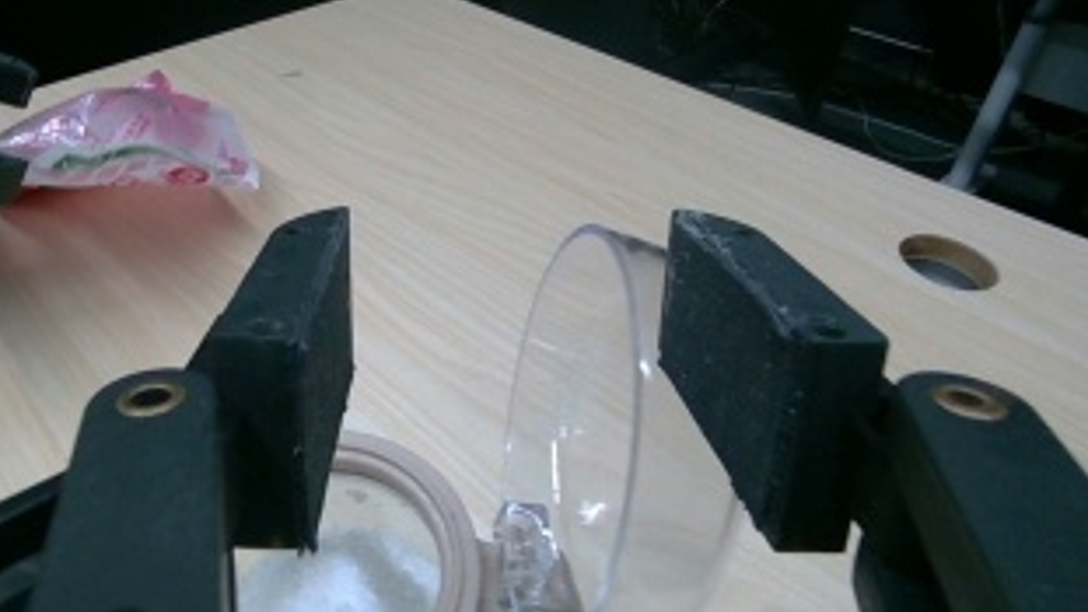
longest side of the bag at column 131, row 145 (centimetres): 12.8
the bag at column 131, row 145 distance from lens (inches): 16.6
